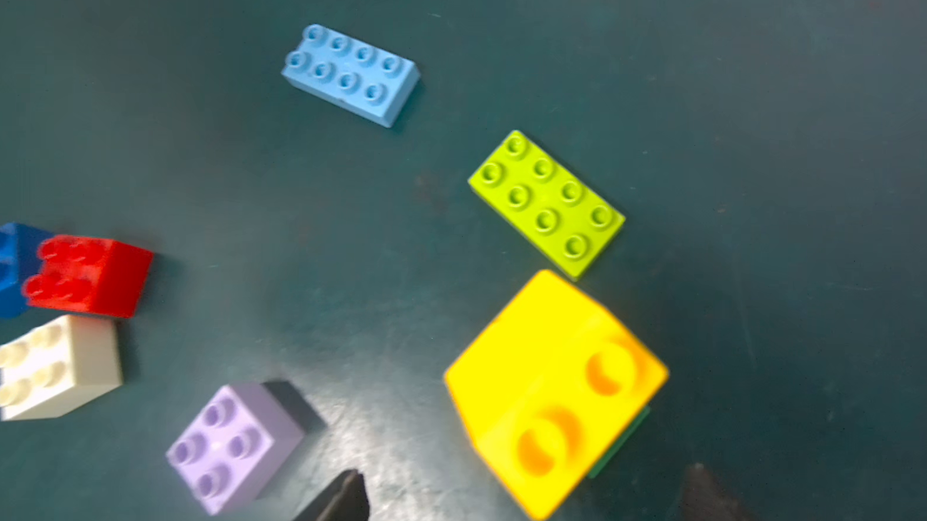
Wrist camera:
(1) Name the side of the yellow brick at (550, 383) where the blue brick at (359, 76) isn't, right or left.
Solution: Right
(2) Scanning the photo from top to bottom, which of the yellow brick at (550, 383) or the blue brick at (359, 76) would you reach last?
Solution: The yellow brick
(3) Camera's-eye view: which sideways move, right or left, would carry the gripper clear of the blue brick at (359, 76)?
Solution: Right
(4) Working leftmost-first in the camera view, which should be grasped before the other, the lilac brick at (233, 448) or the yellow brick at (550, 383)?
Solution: The lilac brick
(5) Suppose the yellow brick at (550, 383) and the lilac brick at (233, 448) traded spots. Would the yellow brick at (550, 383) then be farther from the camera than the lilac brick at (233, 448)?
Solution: Yes
